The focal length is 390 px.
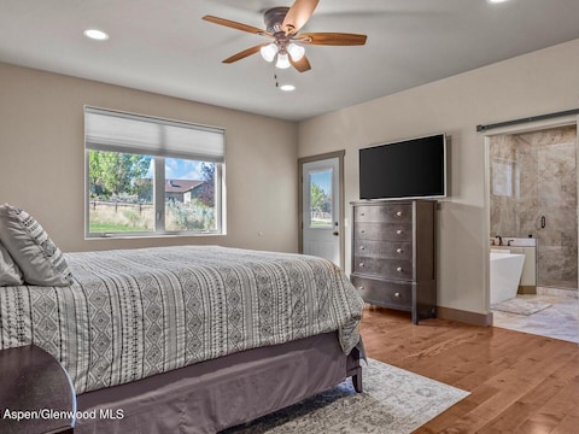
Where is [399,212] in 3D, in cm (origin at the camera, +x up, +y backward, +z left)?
(5, -424, -120)

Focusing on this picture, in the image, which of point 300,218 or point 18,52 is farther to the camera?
point 300,218

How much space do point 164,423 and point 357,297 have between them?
131 centimetres

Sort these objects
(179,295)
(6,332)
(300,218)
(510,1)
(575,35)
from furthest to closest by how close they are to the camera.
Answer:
(300,218) → (575,35) → (510,1) → (179,295) → (6,332)

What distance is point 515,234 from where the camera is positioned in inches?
246

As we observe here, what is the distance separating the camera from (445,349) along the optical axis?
330 centimetres

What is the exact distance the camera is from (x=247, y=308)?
199 cm

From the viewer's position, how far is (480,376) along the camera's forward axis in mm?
2709

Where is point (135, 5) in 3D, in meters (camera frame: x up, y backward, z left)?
(1.50, -2.73, 1.09)

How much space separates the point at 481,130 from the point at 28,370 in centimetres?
419

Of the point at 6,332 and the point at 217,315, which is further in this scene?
the point at 217,315

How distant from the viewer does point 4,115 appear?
3695 mm

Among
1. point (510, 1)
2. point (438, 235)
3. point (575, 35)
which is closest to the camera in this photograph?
point (510, 1)

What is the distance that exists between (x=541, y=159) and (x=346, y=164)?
322cm

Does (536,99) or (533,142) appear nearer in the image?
(536,99)

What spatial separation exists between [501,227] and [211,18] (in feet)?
18.6

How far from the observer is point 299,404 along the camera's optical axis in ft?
7.63

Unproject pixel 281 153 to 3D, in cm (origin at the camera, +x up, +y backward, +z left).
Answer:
(97, -591, 12)

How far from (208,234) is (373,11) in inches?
132

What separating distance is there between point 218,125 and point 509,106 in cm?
342

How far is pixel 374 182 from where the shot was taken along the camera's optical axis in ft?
16.1

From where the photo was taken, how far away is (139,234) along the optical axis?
4590 mm

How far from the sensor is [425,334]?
3718 millimetres
